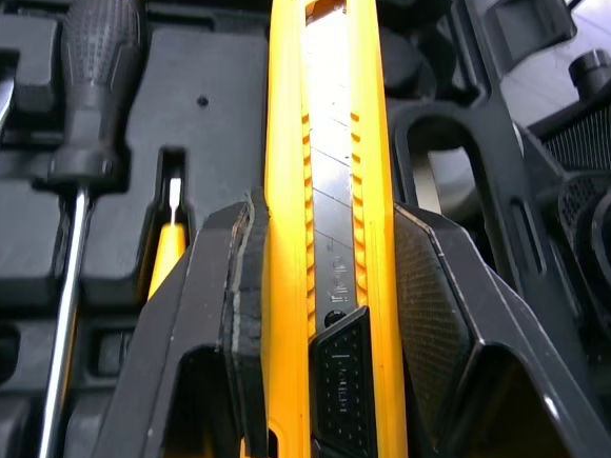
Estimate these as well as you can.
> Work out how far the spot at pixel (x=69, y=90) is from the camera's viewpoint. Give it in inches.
4.2 in.
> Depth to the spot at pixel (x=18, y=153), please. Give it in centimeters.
11.3 cm.
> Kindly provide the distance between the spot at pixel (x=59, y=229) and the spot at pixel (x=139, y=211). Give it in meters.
0.018 m.
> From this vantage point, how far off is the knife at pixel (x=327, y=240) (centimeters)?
8.9 cm.
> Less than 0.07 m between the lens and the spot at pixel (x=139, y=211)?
No.
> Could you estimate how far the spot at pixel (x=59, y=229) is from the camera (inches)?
3.8 in.
